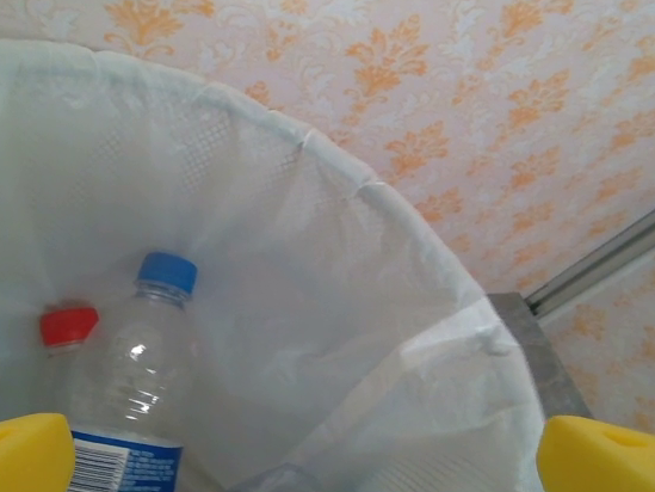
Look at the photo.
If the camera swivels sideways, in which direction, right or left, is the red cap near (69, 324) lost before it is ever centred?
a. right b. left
a
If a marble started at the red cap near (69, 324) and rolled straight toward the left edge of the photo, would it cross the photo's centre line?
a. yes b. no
b
